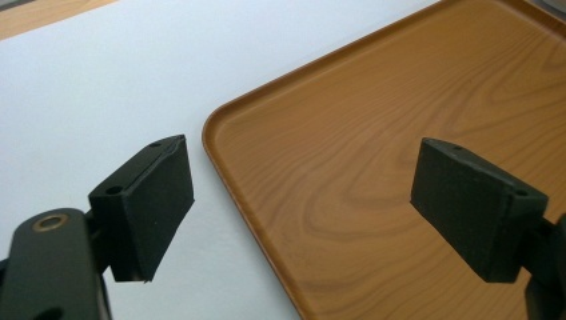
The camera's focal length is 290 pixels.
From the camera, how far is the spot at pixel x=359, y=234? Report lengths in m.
0.21
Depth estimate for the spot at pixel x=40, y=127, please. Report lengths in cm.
26
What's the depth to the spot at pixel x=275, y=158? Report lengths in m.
0.24
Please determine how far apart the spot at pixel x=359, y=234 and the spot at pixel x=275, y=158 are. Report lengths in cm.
9
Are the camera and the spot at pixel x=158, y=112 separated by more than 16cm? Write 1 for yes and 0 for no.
1
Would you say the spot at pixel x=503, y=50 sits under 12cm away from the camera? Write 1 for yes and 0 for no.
0
